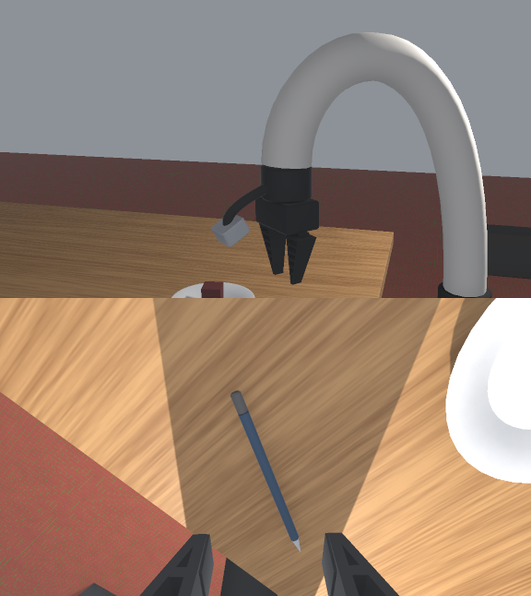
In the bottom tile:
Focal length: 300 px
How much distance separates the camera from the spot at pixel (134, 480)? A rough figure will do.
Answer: 0.23 m.
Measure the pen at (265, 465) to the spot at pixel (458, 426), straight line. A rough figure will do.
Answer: 0.12 m.
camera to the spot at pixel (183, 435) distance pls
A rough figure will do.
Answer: 0.21 m.
